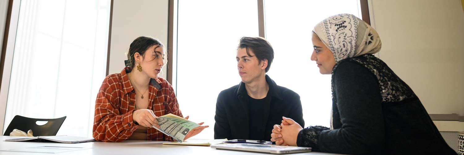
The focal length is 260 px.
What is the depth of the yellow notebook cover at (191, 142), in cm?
122.9
